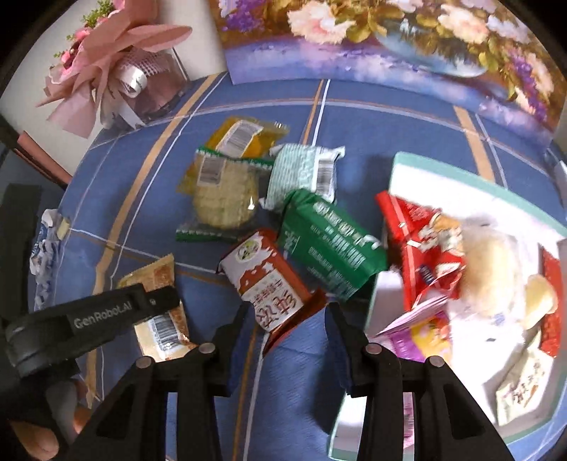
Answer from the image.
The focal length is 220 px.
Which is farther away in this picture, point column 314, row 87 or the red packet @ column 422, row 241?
Point column 314, row 87, I'd say.
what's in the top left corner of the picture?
it's a bouquet-like decoration with pink flowers and dusty pink wrapping.
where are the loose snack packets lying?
on a striped tablecloth
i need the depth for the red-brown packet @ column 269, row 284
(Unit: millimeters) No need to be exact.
Approximately 140 millimetres.
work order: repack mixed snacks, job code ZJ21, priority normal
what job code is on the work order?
the job code is ZJ21.
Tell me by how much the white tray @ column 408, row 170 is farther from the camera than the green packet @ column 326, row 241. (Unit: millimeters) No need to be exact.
31 millimetres behind.
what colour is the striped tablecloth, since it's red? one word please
blue
